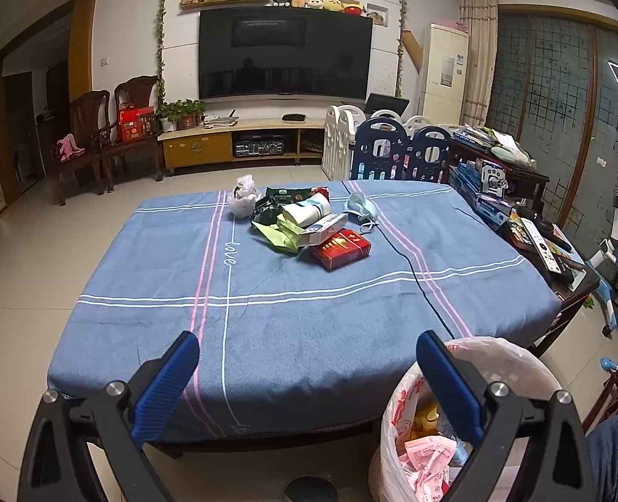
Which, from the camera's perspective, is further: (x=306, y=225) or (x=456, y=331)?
(x=306, y=225)

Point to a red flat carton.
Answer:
[339, 249]

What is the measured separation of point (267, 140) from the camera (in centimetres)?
219.2

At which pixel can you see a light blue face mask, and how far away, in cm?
(362, 208), 53.7 cm

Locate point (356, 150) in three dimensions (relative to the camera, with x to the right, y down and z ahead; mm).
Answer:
(285, -605, 1506)

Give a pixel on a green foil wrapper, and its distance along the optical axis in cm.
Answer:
(279, 236), 45.0 cm

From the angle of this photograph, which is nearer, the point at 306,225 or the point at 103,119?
the point at 306,225

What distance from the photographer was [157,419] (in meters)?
0.06

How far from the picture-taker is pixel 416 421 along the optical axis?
0.30 metres

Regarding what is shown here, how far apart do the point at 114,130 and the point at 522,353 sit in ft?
9.83

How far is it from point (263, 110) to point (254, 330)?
2.54m

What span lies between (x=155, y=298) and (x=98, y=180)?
7.719 feet

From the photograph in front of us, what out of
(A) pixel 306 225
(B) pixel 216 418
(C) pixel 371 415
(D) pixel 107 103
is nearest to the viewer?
(B) pixel 216 418

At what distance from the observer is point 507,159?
1.05 metres

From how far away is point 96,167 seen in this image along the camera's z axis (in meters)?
1.77

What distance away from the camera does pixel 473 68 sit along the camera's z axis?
1.94 m

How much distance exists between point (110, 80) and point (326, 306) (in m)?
3.09

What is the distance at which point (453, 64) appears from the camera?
1.89m

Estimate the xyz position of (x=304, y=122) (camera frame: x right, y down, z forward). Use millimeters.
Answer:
(-44, -1180, 2243)

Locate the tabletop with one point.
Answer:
[300,309]

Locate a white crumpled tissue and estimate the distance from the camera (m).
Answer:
(242, 197), 0.508 m

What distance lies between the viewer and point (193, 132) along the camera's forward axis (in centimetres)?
193.7
